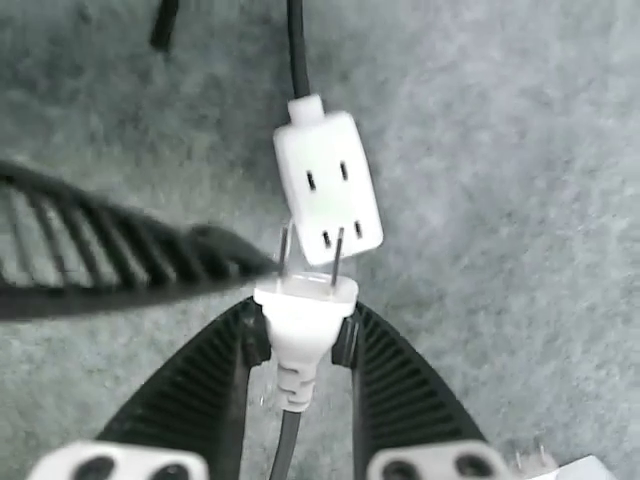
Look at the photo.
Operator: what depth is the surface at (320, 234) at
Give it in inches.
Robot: It's about 6.4 in away.
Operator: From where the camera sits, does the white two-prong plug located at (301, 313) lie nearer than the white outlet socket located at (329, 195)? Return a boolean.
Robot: true
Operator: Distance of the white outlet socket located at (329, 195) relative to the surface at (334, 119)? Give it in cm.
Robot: My estimate is 2.6 cm.
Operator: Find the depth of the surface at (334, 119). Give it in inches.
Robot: 6.0 in from the camera.
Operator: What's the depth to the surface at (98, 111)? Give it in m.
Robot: Looks like 0.158 m.
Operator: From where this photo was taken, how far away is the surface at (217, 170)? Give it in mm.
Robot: It's about 169 mm away.
